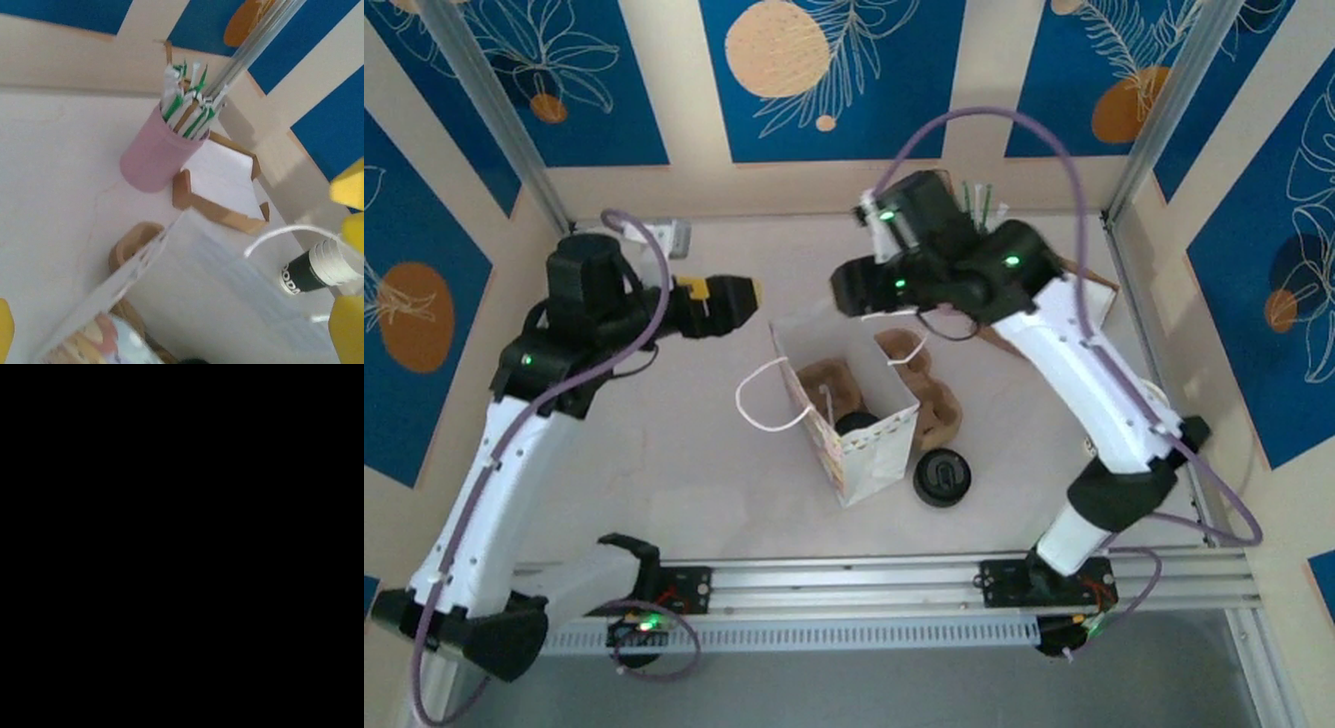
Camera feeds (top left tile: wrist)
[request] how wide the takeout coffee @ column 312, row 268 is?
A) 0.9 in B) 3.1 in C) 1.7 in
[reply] B
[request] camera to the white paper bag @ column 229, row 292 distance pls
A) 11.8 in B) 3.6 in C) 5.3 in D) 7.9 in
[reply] A
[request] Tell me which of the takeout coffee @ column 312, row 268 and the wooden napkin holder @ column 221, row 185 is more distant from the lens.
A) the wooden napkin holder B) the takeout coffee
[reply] A
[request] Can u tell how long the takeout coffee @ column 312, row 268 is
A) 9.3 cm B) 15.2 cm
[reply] B
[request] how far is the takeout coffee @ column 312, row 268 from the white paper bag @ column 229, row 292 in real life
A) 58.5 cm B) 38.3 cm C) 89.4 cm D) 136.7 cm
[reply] B
